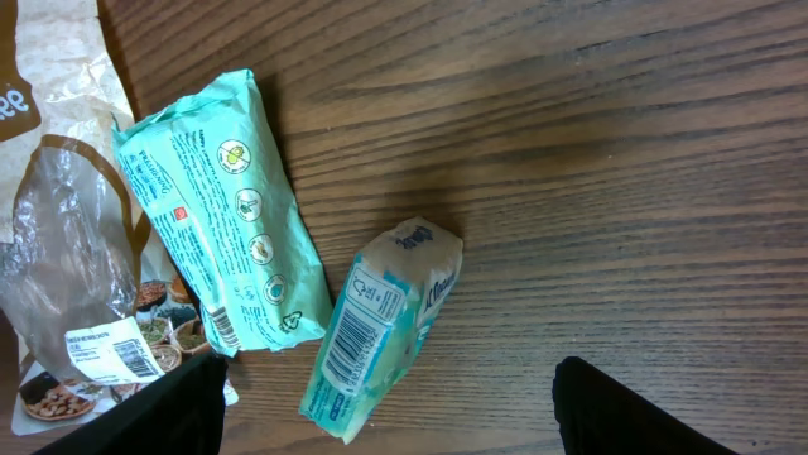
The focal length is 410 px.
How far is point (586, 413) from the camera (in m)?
0.08
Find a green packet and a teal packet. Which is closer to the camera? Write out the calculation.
Green packet: at (197, 157), depth ≈ 16.1 cm
Teal packet: at (405, 271), depth ≈ 12.3 cm
Comparison: 12.3 < 16.1
Closer: teal packet
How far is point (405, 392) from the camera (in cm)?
19.6
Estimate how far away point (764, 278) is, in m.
0.14
